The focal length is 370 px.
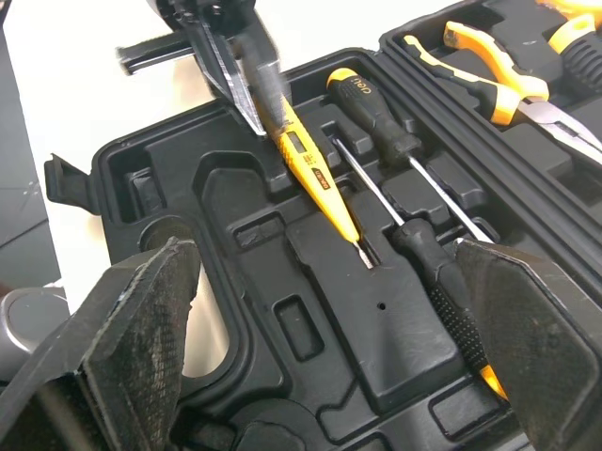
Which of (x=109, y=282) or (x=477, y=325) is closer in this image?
(x=109, y=282)

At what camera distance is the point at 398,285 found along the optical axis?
155 mm

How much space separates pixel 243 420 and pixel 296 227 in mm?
85

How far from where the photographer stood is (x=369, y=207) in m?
0.180

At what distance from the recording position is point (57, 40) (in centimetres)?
32.8

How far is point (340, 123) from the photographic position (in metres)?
0.213

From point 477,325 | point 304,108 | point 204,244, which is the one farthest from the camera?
point 304,108

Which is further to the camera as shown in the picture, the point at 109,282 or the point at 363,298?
the point at 363,298

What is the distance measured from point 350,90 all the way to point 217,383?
0.570 ft

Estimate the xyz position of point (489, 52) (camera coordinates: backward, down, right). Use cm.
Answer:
(-22.4, -10.8, 11.6)

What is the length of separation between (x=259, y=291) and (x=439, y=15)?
0.730ft

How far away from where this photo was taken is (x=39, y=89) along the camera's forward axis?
0.944 feet

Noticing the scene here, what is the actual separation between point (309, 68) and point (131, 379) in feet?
0.712

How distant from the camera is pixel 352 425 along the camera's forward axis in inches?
5.40

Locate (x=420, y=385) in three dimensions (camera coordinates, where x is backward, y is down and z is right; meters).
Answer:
(-0.137, 0.060, 0.045)

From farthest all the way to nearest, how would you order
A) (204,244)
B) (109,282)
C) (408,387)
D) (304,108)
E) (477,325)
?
1. (304,108)
2. (204,244)
3. (408,387)
4. (477,325)
5. (109,282)

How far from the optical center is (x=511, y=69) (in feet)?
0.693

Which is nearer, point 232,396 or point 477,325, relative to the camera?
point 477,325

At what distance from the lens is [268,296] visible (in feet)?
0.552

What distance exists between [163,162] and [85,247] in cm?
6.2

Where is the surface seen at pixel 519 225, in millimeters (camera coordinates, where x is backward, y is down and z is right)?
(-163, -1, 98)

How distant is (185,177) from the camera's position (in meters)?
0.200
